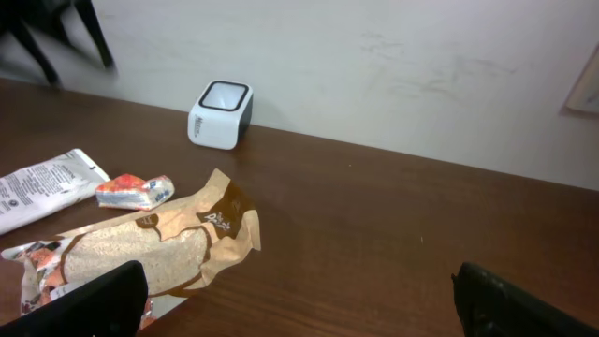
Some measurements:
Query: How much left-right adjustment before the fingers are lined up with the white Pantene tube at pixel x=52, y=183? In m, please. Round it.
Result: Left: 0.28 meters
